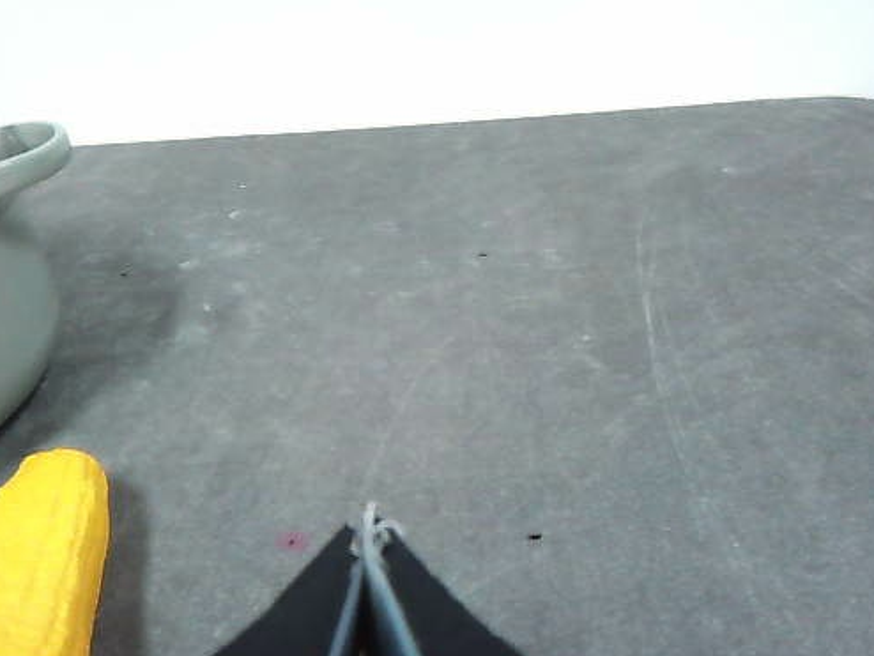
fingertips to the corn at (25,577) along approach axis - 9.7 cm.
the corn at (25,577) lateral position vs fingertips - Left: 10.4 cm.
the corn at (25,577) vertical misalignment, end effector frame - Down: 6.6 cm.
